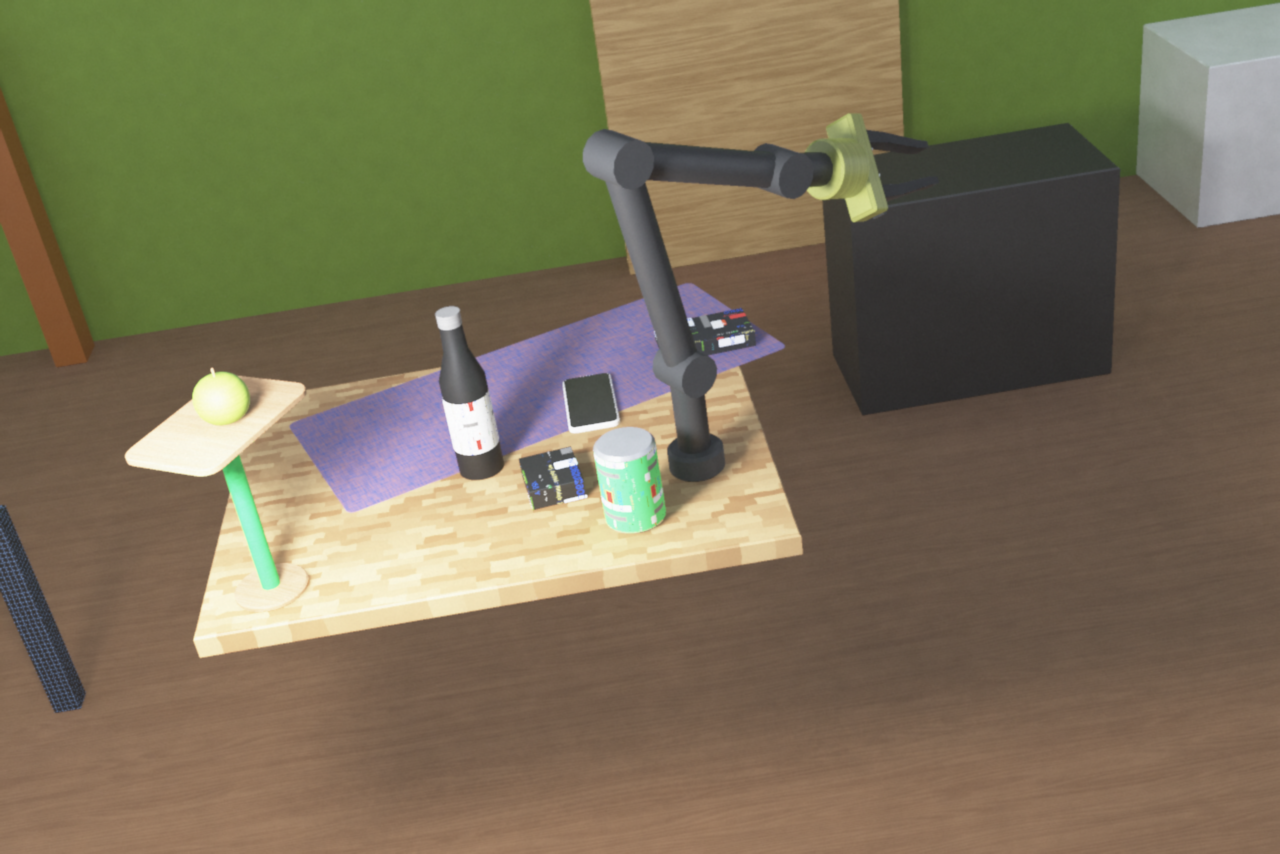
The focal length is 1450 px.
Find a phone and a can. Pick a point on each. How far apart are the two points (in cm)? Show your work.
Phone: at (590, 403), depth ≈ 200.9 cm
Can: at (630, 480), depth ≈ 170.0 cm
Difference across the image ≈ 11.1 cm
Depth difference = 200.9 − 170.0 = 30.9 cm
Distance = √(difference across the image² + depth difference²) = √(11.1² + 30.9²) = 32.8 cm
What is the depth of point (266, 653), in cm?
315.3
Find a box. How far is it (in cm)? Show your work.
Position in the image: (552, 478)
Edges: (525, 484), (580, 471)
Size in pixels = √((580 − 525)² + (484 − 471)²) = 57 px
Real size ≈ 7.1 cm
Distance = focal length × real size ÷ size in pixels = 1450 × 7.1 ÷ 57 = 180.6 cm
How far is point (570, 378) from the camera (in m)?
2.08
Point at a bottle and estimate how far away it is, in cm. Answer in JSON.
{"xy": [467, 402], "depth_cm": 183.2}
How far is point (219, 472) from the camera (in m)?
3.84
